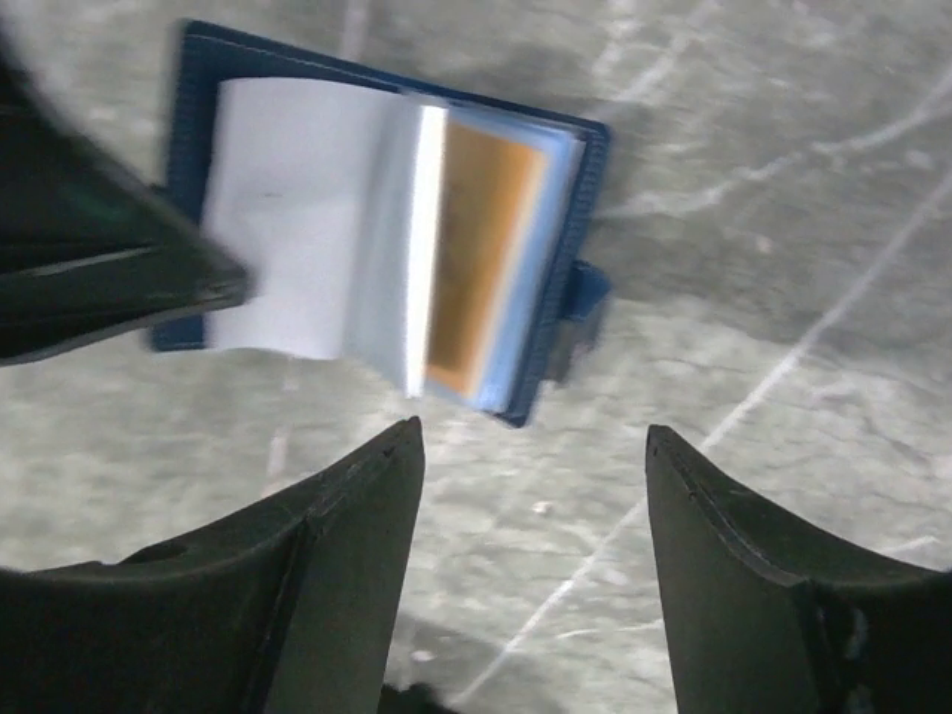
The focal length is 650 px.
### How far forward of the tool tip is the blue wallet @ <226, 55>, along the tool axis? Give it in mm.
98 mm in the pointing direction.

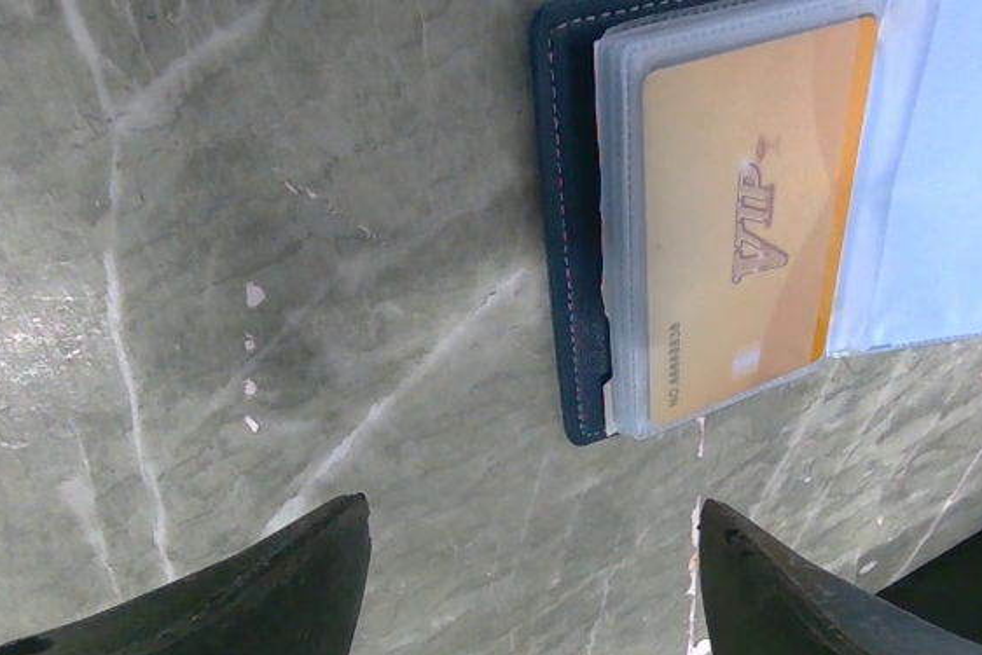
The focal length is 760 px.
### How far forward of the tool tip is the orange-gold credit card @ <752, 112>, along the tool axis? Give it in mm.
60 mm in the pointing direction.

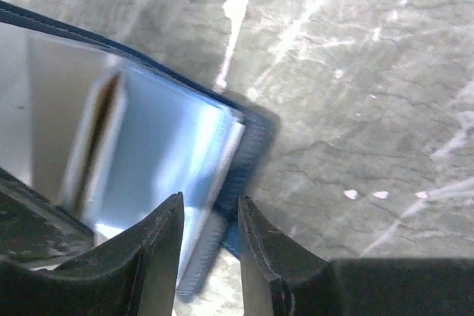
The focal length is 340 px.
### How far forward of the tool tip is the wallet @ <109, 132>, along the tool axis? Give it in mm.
22 mm in the pointing direction.

